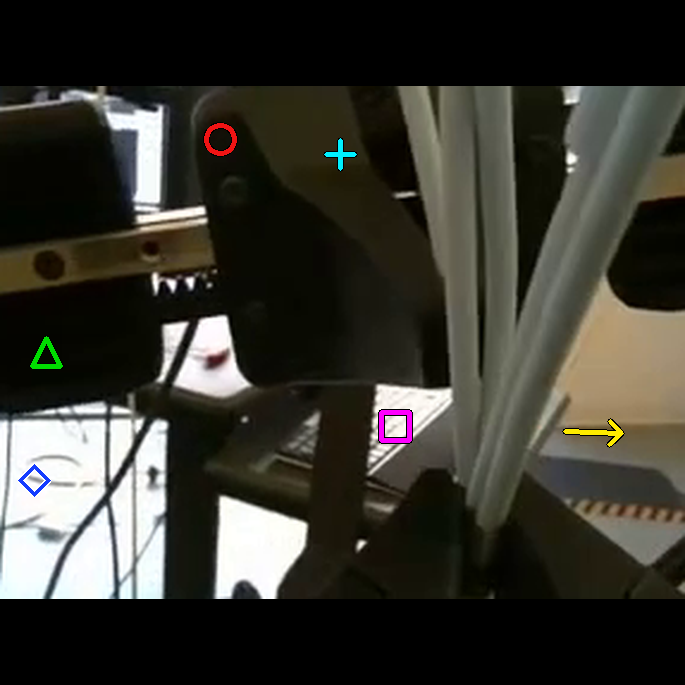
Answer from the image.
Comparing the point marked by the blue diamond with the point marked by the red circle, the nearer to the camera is the point marked by the red circle.
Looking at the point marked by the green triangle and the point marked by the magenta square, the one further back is the point marked by the magenta square.
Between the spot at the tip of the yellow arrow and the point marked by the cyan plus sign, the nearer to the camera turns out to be the point marked by the cyan plus sign.
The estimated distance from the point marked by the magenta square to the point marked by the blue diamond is 2076 millimetres.
